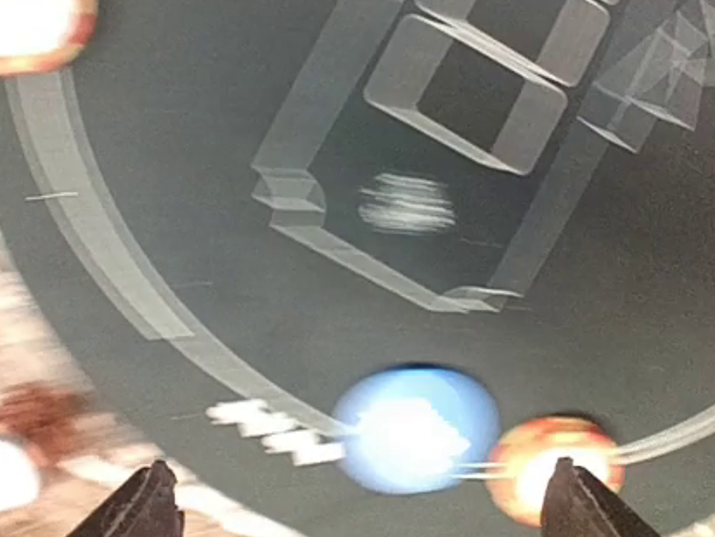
how much the gripper must go left-right, up-down and front-back for touching the red-and-white chip @ (32, 12)? Use a full sentence.
Getting the fingertips onto the red-and-white chip @ (32, 12) requires moving 0.118 m to the left, 0.069 m up and 0.131 m forward.
